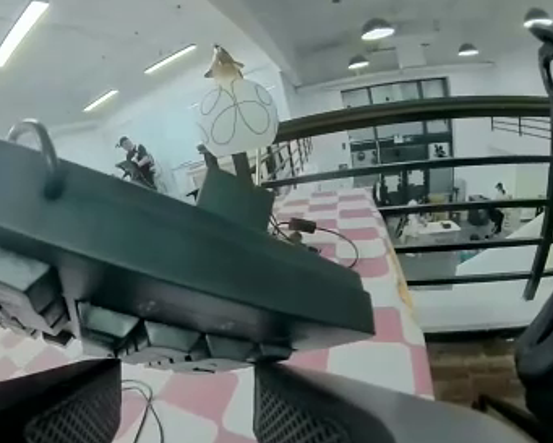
Input: Need to know the nearer one: pixel [106, 107] or pixel [25, 51].
Output: pixel [25, 51]
Input: Say the depth of pixel [190, 34].
Output: 4.01 m
Input: the depth at pixel [41, 43]?
Output: 2.19 m
